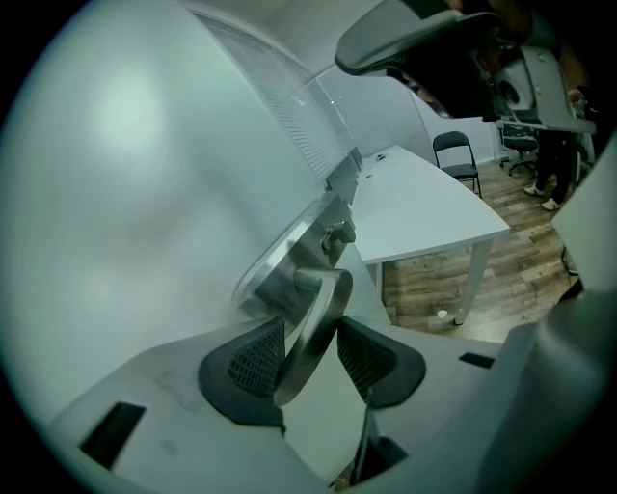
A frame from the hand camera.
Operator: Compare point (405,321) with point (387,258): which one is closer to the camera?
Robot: point (387,258)
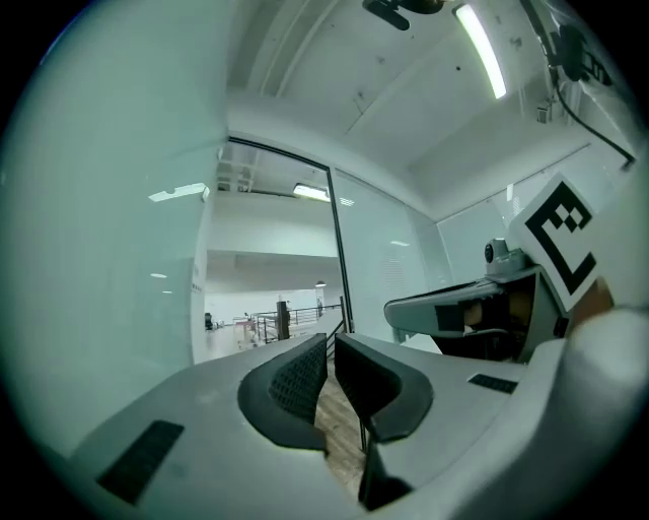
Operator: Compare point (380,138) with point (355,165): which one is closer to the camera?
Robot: point (355,165)
